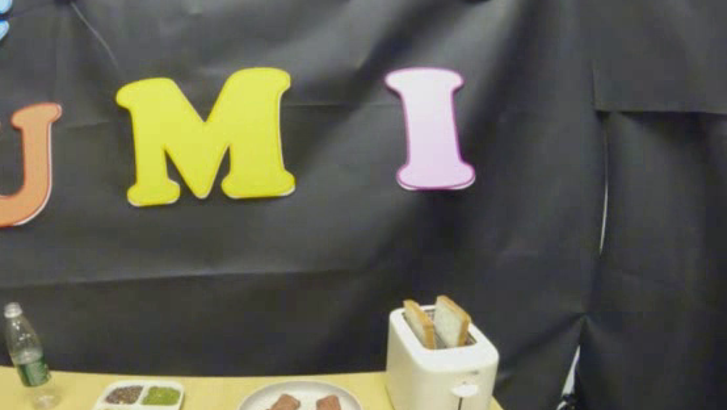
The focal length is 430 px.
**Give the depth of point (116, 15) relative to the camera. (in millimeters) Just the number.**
759

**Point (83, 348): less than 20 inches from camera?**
no

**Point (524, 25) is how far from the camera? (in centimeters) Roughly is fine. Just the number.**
92

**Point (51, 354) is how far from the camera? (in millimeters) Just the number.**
728

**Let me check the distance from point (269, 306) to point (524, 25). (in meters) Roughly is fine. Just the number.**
0.98

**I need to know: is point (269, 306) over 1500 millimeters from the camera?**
no

